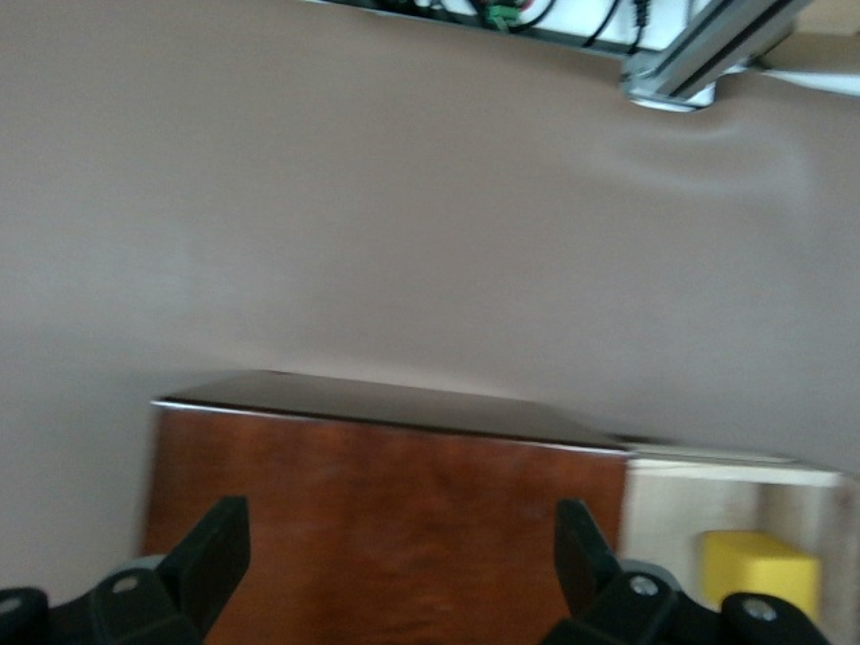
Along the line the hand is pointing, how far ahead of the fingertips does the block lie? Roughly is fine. 180 mm
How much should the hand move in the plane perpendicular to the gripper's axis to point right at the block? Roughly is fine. right by 232 mm, down by 121 mm
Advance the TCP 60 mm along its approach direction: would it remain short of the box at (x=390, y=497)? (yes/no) yes
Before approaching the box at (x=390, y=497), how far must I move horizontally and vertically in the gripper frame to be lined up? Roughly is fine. left by 13 mm, down by 37 mm
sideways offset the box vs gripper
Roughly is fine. left by 13 mm
